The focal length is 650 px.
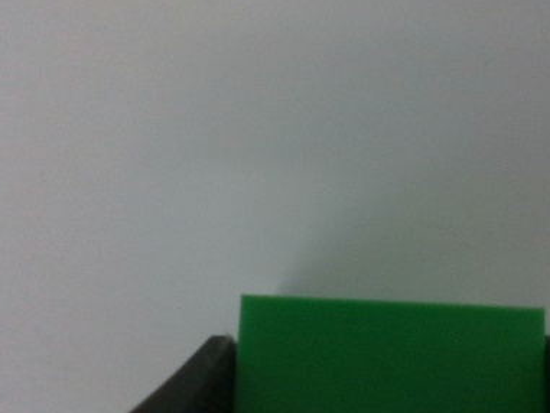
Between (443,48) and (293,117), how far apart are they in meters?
0.04

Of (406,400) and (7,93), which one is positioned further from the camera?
(7,93)

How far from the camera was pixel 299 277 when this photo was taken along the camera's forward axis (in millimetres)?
160

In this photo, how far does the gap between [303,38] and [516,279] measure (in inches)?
3.28

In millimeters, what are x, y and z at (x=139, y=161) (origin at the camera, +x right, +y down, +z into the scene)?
(-34, -11, 168)

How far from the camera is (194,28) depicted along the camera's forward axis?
175 mm

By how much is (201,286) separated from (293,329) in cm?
6.1

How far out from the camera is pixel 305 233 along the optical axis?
0.16 meters

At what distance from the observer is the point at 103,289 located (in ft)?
0.53

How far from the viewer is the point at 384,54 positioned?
0.17m

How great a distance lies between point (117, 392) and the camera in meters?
0.16

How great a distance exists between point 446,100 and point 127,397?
0.11 meters

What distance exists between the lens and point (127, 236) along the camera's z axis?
164 millimetres

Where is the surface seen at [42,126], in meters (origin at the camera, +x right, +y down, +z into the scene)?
(-0.058, -0.020, 0.171)

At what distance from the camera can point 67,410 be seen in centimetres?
15.6

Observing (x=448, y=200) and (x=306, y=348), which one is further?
(x=448, y=200)

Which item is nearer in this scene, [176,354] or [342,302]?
[342,302]
